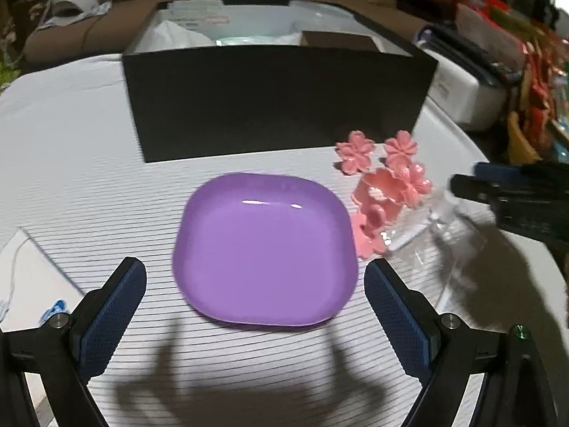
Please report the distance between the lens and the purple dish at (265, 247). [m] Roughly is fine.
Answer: Estimated at 0.22 m.
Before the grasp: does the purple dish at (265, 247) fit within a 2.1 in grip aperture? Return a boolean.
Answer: false
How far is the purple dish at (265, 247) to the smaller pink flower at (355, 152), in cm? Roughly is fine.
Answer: About 14 cm apart.
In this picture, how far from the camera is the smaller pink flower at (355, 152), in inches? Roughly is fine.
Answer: 11 in, roughly.
